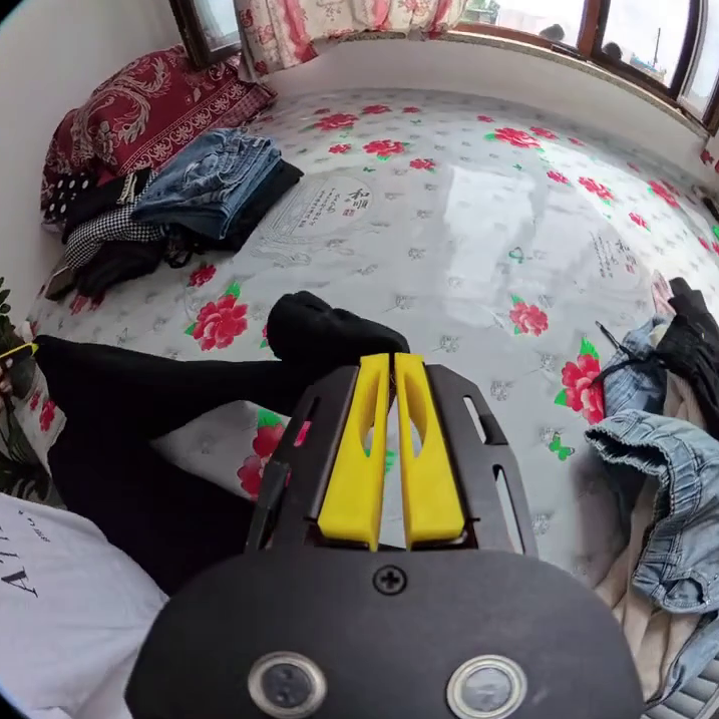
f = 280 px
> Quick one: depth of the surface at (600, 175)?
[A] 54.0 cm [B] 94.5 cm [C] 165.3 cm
[B] 94.5 cm
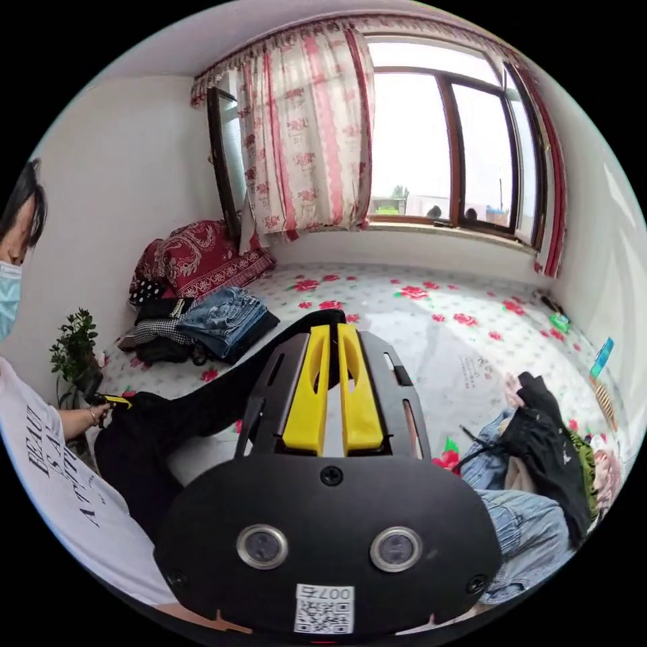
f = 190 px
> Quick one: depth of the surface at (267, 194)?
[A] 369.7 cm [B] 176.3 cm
[B] 176.3 cm
